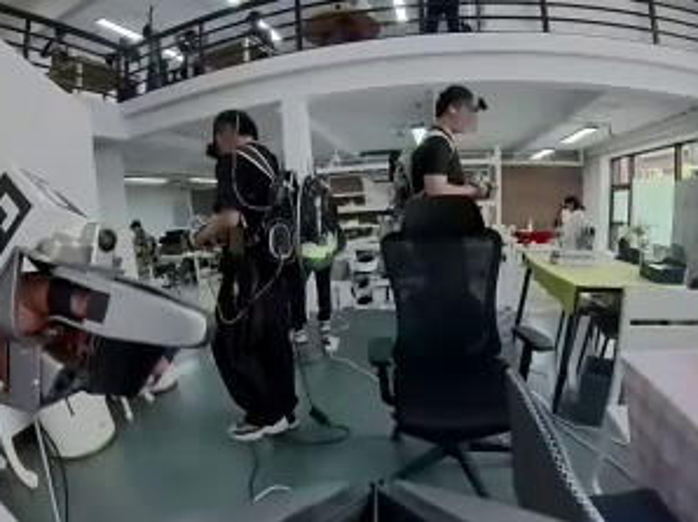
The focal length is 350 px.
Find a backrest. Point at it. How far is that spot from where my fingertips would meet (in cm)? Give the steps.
Where the fingertips would meet: at (362, 480), depth ~ 10.7 cm
Backrest: at (441, 279), depth ~ 147.0 cm
Forward = object depth - fingertip depth = 147.0 - 10.7 = 136.3 cm
Right of the fingertips ~ 24.6 cm
Down from the fingertips ~ -19.5 cm
Distance = sqrt(forward**2 + right**2 + down**2) = sqrt(136.3**2 + 24.6**2 + (-19.5)**2) = 139.9 cm
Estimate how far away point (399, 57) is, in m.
2.977
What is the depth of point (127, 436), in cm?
173.7
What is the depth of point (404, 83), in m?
3.088
